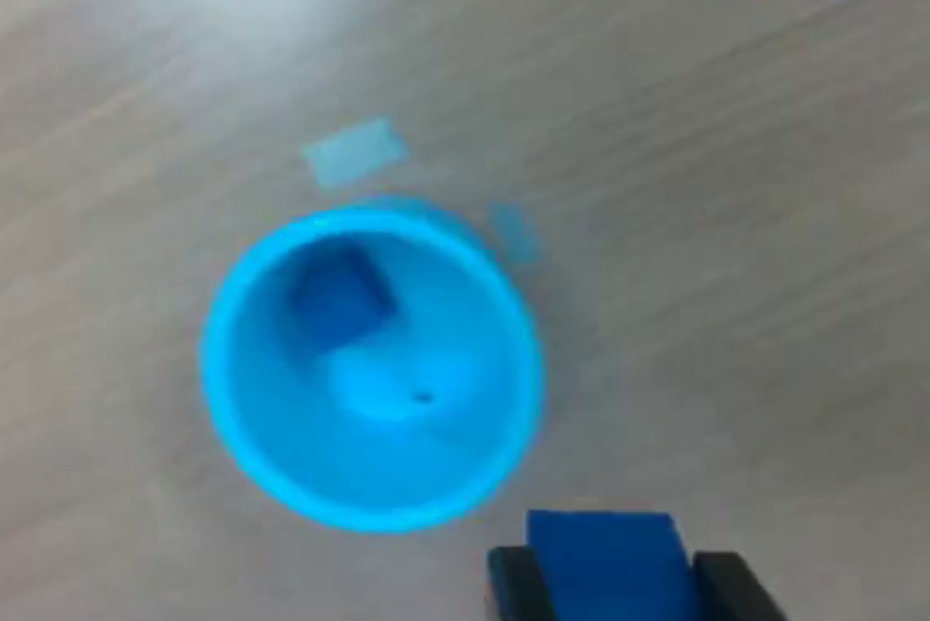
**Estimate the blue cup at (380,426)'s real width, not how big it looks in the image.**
roughly 10.0 cm

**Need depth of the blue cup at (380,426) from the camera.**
35.9 cm or so.

